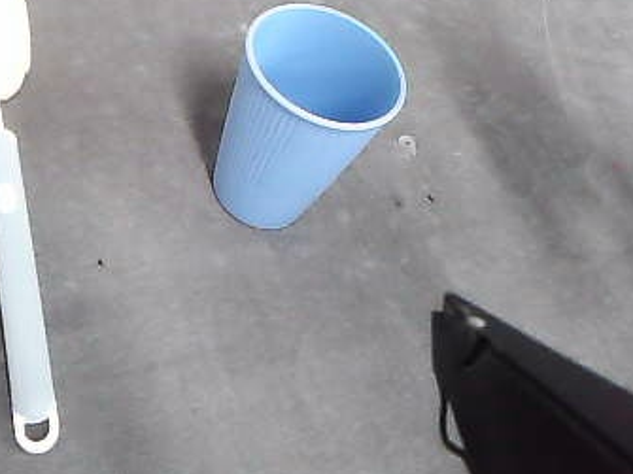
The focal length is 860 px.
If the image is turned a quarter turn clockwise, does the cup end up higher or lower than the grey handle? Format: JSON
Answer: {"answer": "lower"}
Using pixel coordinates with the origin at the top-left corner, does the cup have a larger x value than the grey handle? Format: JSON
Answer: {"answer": "yes"}
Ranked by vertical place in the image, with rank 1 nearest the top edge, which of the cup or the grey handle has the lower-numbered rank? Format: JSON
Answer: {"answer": "the cup"}
